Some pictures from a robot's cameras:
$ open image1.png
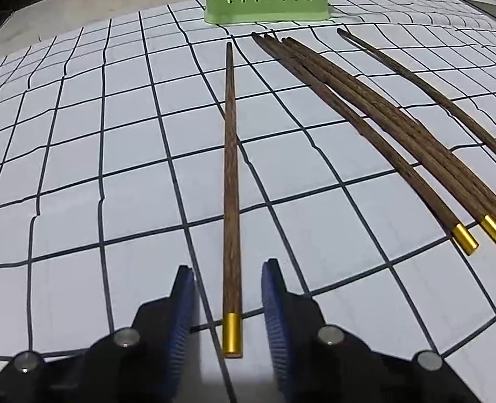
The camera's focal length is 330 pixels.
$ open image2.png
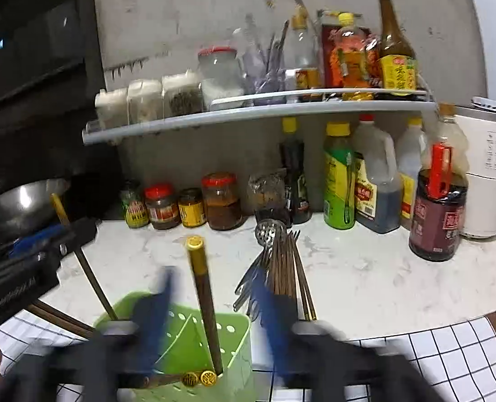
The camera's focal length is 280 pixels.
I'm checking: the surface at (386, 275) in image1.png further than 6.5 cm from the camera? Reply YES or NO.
YES
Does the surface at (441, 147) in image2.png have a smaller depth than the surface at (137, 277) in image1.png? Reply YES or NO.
NO
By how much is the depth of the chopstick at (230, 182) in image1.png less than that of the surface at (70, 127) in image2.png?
50.5 cm
